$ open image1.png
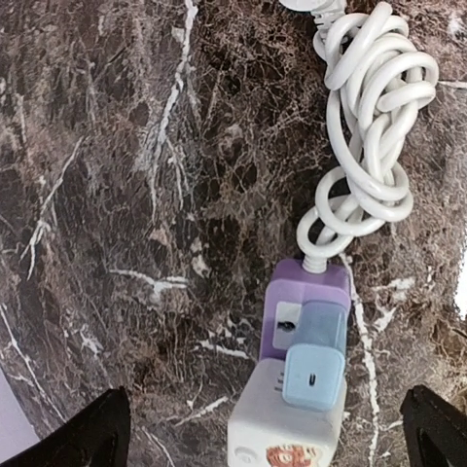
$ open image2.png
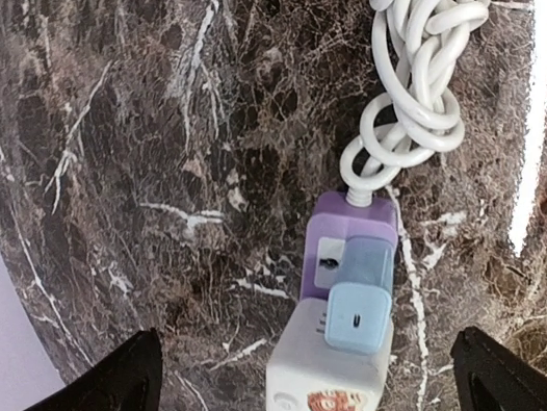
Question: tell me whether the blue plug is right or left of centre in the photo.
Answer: right

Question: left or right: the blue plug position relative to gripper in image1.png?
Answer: right

